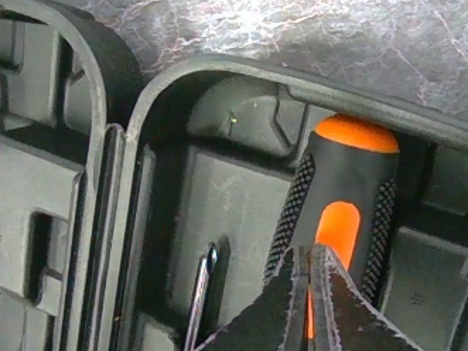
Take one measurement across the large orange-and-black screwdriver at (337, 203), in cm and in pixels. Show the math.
True span ≈ 2.7 cm
Opposite edges: (287, 192), (390, 216)
Span in the image = √((390 − 287)² + (216 − 192)²) = 106 px
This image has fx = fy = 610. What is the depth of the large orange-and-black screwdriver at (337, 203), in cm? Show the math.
Depth = focal length × true span ÷ span in the image = 610 × 2.7 ÷ 106 = 15.5 cm
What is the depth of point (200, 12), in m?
0.189
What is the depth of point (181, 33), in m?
0.193
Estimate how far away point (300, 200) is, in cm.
15.5
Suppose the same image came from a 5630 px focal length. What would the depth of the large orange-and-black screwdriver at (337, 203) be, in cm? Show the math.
Depth = focal length × true span ÷ span in the image = 5630 × 2.7 ÷ 106 = 143.4 cm
